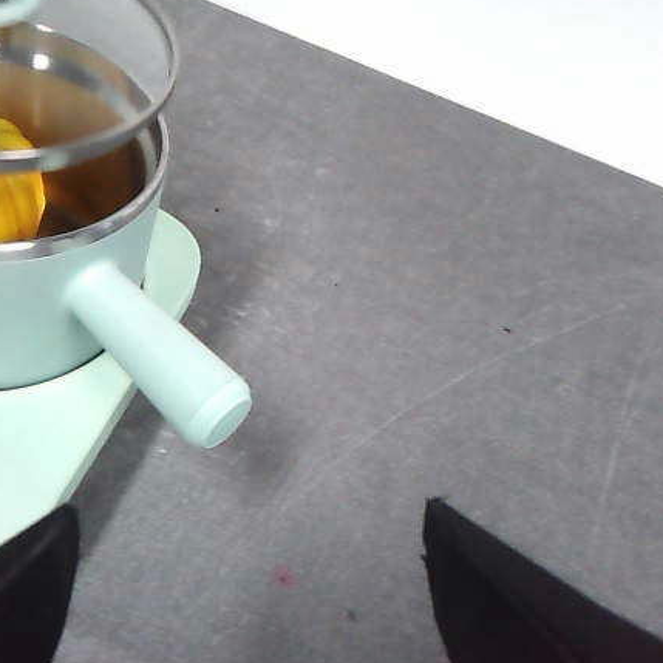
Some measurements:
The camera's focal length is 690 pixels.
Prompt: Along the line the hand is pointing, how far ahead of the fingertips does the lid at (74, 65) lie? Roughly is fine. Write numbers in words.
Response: twenty-five centimetres

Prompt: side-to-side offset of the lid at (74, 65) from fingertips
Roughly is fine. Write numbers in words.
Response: left eight centimetres

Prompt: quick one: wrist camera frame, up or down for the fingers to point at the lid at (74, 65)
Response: up

